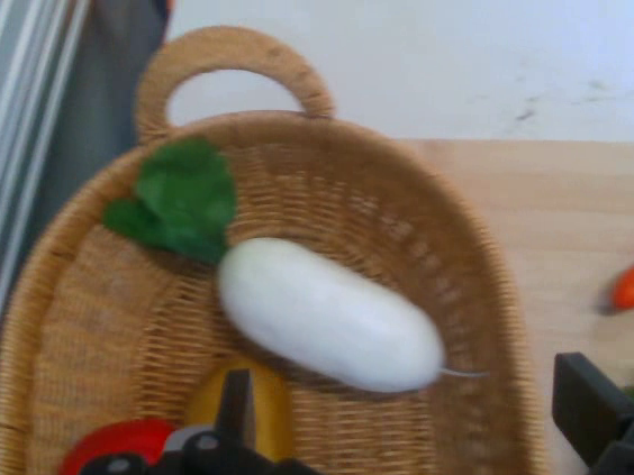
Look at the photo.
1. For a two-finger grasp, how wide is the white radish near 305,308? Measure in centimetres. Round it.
About 6 centimeters
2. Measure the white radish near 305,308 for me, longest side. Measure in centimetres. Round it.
About 13 centimeters
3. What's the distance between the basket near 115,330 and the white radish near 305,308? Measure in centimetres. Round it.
About 13 centimeters
